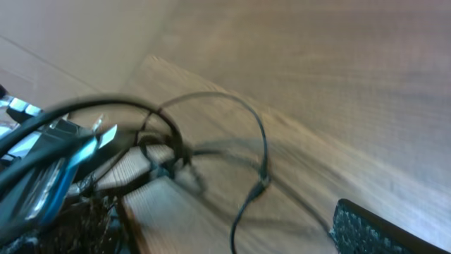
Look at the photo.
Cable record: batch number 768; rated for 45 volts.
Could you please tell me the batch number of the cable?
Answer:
It is batch number 768.
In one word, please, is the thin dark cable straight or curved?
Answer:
Curved
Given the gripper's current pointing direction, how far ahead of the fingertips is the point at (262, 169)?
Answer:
Projected onto the approach axis, the distance from the fingertips to the point at (262, 169) comes to 22.8 centimetres.
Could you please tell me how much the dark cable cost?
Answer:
I'm sorry, but the price of the cable can't be told from this photo.
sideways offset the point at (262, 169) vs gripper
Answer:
The arm's lateral step to align the jaws with the point at (262, 169) is 6.0 centimetres to the right.
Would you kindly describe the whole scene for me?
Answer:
A dark, thin cable loops and curves above a brown, wood-look surface, casting soft shadows. On the left there is a blurry cluster of dark and shiny parts with some blue, and a black object pokes in at the lower right corner. The view is close up and partly out of focus.
